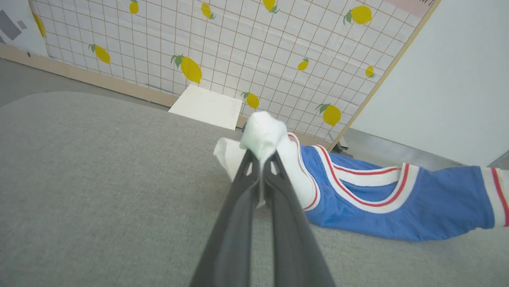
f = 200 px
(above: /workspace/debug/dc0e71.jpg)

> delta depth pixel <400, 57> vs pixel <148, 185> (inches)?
18.2 in
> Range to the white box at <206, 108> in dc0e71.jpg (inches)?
27.1 in
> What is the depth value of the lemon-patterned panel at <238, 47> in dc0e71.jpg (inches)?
26.1 in
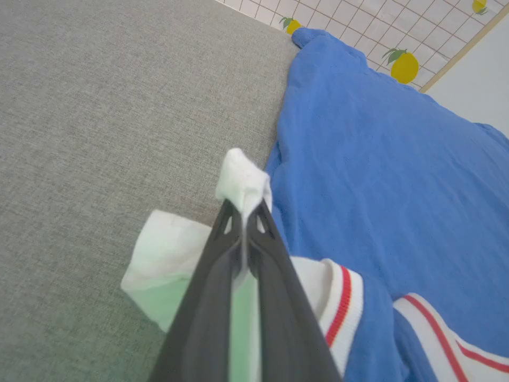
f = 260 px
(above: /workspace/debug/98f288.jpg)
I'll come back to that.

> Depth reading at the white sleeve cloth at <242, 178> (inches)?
3.6 in
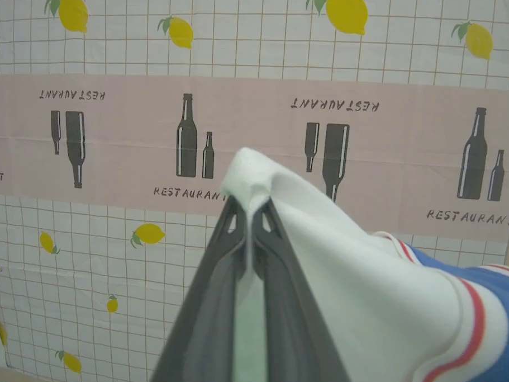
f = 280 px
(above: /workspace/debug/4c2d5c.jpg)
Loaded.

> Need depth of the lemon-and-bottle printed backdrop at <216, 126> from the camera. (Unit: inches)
22.7 in
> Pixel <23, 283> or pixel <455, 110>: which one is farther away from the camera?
pixel <23, 283>
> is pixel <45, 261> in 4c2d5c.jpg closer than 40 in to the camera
yep
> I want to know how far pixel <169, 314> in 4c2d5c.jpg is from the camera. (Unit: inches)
26.1 in
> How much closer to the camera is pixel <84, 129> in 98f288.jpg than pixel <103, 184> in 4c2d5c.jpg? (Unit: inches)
18.7 in
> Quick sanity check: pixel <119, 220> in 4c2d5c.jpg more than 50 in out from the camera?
nope
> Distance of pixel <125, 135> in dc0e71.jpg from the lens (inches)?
9.0 in
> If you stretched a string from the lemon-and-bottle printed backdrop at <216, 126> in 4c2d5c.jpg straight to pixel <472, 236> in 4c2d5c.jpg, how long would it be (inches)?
22.9 in
